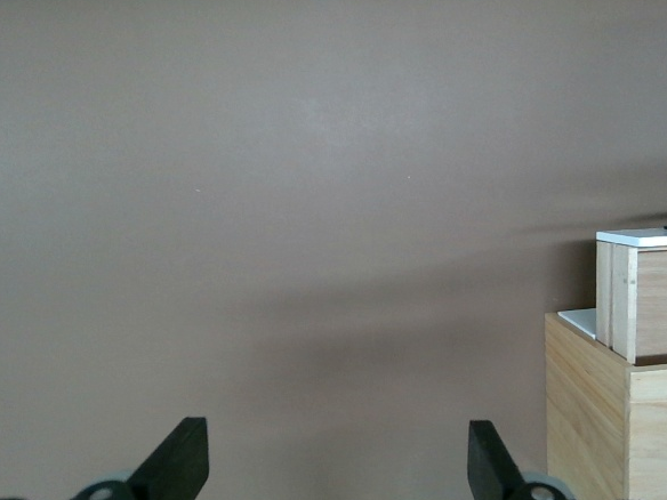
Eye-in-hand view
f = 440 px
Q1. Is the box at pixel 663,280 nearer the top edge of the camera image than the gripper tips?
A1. Yes.

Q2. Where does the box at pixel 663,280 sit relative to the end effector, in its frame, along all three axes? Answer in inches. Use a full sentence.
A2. For the tool tip to get to the box at pixel 663,280, move it 11.8 inches right, 0.8 inches up and 10.6 inches forward.

